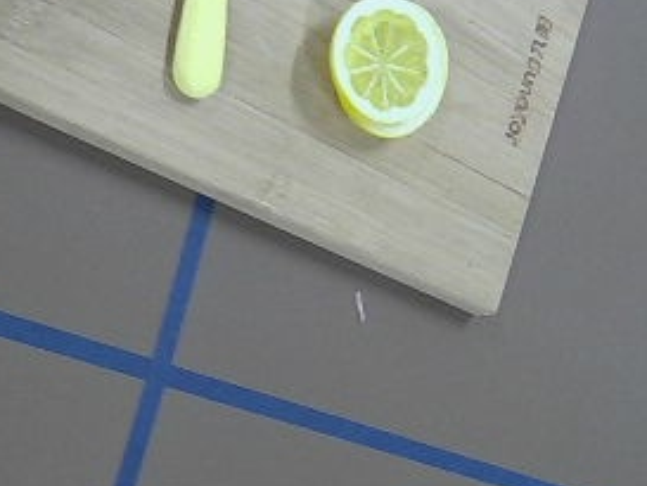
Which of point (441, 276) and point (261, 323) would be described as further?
point (441, 276)

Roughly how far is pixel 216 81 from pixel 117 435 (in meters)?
0.158

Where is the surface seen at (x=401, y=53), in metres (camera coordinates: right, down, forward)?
(0.035, -0.086, 0.518)

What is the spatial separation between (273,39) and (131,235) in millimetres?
109

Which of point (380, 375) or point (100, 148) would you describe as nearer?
point (100, 148)

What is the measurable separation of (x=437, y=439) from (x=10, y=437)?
225mm

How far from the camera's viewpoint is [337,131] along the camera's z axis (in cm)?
51.9

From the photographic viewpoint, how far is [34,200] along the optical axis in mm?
453

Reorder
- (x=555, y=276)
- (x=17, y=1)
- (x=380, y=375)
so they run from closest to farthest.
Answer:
(x=17, y=1) → (x=380, y=375) → (x=555, y=276)

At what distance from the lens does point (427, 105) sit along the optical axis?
527 mm

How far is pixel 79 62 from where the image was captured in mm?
451

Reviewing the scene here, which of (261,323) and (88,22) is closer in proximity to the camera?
(88,22)

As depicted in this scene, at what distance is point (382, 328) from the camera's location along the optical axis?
54.8 centimetres

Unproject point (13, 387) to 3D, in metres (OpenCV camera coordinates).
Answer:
(-0.128, 0.059, 0.444)

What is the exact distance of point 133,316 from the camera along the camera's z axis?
47.5cm

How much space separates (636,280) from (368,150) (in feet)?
0.679

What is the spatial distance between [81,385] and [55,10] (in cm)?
15.4

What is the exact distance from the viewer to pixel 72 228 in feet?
1.513

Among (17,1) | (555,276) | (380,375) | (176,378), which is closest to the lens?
(17,1)

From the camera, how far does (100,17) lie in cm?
45.7

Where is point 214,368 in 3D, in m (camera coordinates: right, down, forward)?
(-0.049, 0.057, 0.496)

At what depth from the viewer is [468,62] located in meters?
0.564

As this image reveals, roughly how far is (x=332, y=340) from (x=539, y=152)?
152mm
